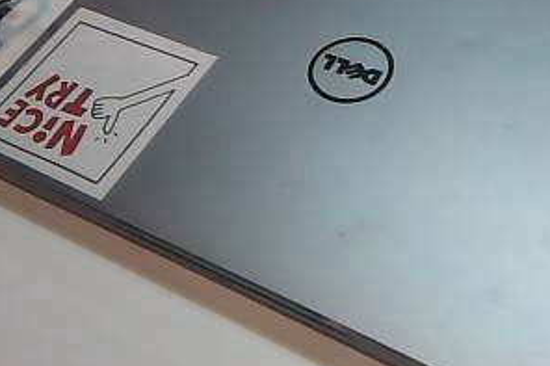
Q: If the laptop @ (433, 132) is struck on the side facing toward the white-and-red sticker @ (90, 99), which way does it get knocked from the camera's view, right or left?
A: right
Q: If a person described the white-and-red sticker @ (90, 99) as being to the left of the laptop @ (433, 132) here, did they make an error?
A: no
